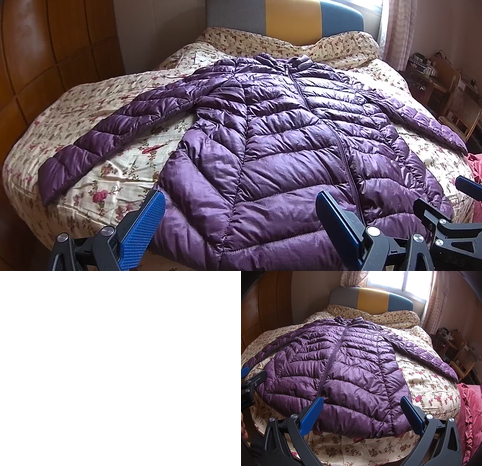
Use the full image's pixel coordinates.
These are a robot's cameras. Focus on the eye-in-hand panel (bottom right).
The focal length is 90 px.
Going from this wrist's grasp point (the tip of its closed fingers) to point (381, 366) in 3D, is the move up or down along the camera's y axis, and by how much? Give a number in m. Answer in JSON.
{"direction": "up", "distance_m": 0.053}

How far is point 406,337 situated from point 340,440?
0.63 meters

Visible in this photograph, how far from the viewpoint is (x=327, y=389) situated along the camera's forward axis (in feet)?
0.58

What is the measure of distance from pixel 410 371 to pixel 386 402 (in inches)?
7.07

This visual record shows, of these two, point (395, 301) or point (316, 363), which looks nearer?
point (316, 363)

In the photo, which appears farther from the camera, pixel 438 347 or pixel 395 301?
pixel 438 347

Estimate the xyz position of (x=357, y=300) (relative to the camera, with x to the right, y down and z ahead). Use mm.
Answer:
(-50, -869, 871)

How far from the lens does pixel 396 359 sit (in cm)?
33.9

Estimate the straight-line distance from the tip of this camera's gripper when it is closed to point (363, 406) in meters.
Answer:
0.04

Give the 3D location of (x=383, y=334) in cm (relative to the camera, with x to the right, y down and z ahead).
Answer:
(10.9, -18.8, 42.7)

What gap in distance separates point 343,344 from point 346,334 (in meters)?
0.10

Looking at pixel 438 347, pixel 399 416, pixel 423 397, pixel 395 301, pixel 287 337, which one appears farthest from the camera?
pixel 438 347

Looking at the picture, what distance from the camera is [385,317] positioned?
95.1 cm

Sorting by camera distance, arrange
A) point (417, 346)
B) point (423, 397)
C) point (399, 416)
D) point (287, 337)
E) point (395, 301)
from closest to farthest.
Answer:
1. point (399, 416)
2. point (423, 397)
3. point (287, 337)
4. point (417, 346)
5. point (395, 301)

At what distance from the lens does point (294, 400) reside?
148mm

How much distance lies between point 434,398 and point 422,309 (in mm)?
1535

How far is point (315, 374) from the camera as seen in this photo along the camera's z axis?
0.20 meters

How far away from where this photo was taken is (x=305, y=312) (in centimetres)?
119.5

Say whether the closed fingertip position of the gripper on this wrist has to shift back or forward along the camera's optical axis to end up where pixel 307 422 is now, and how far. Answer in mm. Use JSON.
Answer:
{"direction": "back", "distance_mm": 64}

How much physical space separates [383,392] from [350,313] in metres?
1.06

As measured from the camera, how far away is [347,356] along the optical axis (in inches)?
10.87

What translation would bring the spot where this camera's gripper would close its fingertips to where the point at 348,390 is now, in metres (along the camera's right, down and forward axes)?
(-0.027, -0.001, 0.048)

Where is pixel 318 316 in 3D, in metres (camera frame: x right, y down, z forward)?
(-0.437, -0.565, 0.733)

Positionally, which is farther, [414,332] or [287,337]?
[414,332]

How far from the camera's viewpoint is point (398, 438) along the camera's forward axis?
0.586ft

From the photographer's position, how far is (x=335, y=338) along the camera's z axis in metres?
0.35

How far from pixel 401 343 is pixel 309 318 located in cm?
93.7
